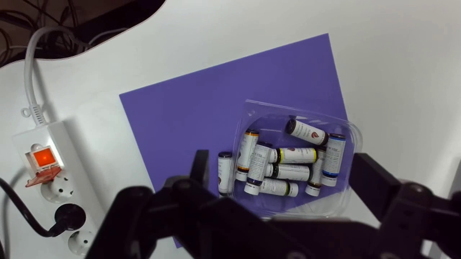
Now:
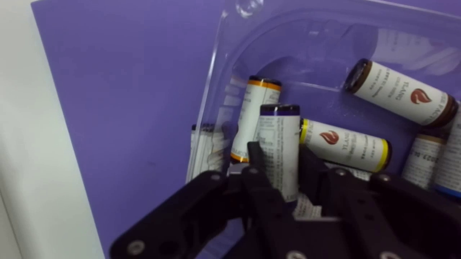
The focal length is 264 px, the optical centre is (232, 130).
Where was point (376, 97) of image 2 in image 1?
[299, 136]
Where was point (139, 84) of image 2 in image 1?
[185, 135]
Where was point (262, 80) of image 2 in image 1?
[250, 132]
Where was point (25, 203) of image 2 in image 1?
hidden
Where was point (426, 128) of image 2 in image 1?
[319, 146]
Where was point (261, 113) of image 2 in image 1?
[253, 149]
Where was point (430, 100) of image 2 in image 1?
[318, 136]
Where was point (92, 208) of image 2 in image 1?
hidden
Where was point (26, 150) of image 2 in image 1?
[116, 177]
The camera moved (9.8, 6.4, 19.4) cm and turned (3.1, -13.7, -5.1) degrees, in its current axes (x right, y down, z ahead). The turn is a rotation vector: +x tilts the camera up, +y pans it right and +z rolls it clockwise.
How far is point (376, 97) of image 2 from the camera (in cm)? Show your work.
In image 1: (299, 136)
Lens distortion: small
Without the rotation = (299, 136) rotated by (-3.1, 13.7, 5.1) degrees = (371, 161)
Shift in y = 161 - 97 = 64 px
Pixels from centre = 161 - 130 = 31 px
Depth = (focal length × move down - pixels from centre × move ahead) / shift = (264 × 6.4 - 31 × 19.4) / 64 = (1689.6 - 601.4) / 64 = 1088.2 / 64 = 17.0 cm
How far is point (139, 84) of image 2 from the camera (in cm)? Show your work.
In image 1: (185, 135)
Lens distortion: small
Without the rotation = (185, 135) rotated by (-3.1, 13.7, 5.1) degrees = (248, 148)
Shift in x = 248 - 139 = 109 px
Pixels from centre = 248 - 232 = 16 px
Depth = (focal length × move right - pixels from centre × move ahead) / shift = (264 × 9.8 - 16 × 19.4) / 109 = (2587.2 - 310.4) / 109 = 2276.8 / 109 = 20.9 cm
